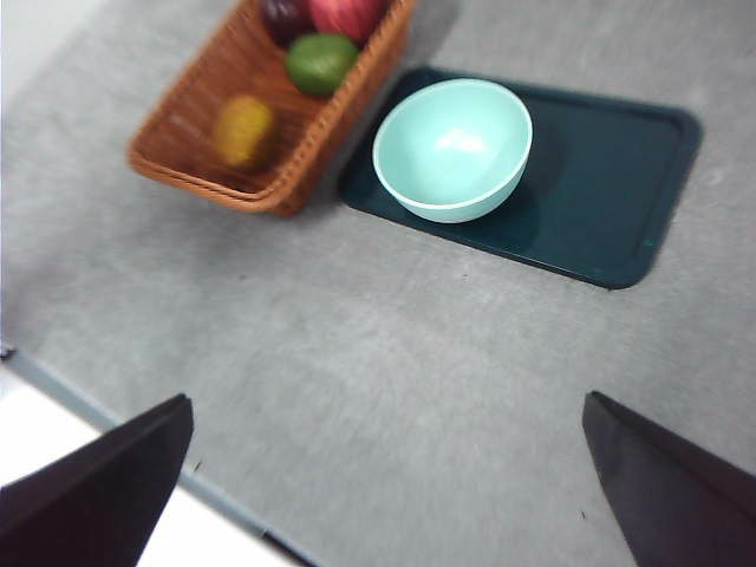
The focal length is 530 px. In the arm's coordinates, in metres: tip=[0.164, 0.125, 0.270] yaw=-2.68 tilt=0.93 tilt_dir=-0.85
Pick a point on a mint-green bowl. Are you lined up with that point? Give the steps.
Mint-green bowl: at (453, 144)
Spot straight below the gripper: (519, 521)
Offset right in the image ≈ -0.018 m
Offset up in the image ≈ 0.288 m
Image right, in the arm's axes = (cos(yaw), sin(yaw)) = (cos(-2.68), sin(-2.68)) = (-0.895, -0.445)
Image up, in the arm's axes = (-sin(yaw), cos(yaw)) = (0.445, -0.895)
Move = offset right × image right + offset up × image up = -0.018 × (-0.895, -0.445) + 0.288 × (0.445, -0.895) = (0.144, -0.250) m
New position = tip + move = (0.164, 0.125) + (0.144, -0.250) = (0.308, -0.125) m
Length of the move = √(0.144² + (-0.250)²) = 0.289 m
Lined up (within 0.02 m)? 0.289 ≥ 0.02, so no
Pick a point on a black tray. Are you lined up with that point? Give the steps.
Black tray: at (586, 213)
Spot straight below the gripper: (519, 521)
Offset right in the image ≈ 0.075 m
Offset up in the image ≈ 0.211 m
Image right, in the arm's axes = (cos(yaw), sin(yaw)) = (cos(-2.68), sin(-2.68)) = (-0.895, -0.445)
Image up, in the arm's axes = (-sin(yaw), cos(yaw)) = (0.445, -0.895)
Move = offset right × image right + offset up × image up = 0.075 × (-0.895, -0.445) + 0.211 × (0.445, -0.895) = (0.027, -0.222) m
New position = tip + move = (0.164, 0.125) + (0.027, -0.222) = (0.191, -0.097) m
Length of the move = √(0.027² + (-0.222)²) = 0.224 m
Lined up (within 0.02 m)? 0.224 ≥ 0.02, so no
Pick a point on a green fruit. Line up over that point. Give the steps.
Green fruit: at (321, 58)
Spot straight below the gripper: (519, 521)
Offset right in the image ≈ -0.123 m
Offset up in the image ≈ 0.377 m
Image right, in the arm's axes = (cos(yaw), sin(yaw)) = (cos(-2.68), sin(-2.68)) = (-0.895, -0.445)
Image up, in the arm's axes = (-sin(yaw), cos(yaw)) = (0.445, -0.895)
Move = offset right × image right + offset up × image up = -0.123 × (-0.895, -0.445) + 0.377 × (0.445, -0.895) = (0.278, -0.283) m
New position = tip + move = (0.164, 0.125) + (0.278, -0.283) = (0.442, -0.158) m
Length of the move = √(0.278² + (-0.283)²) = 0.397 m
Lined up to begin with (within 0.02 m)? 0.397 ≥ 0.02, so no
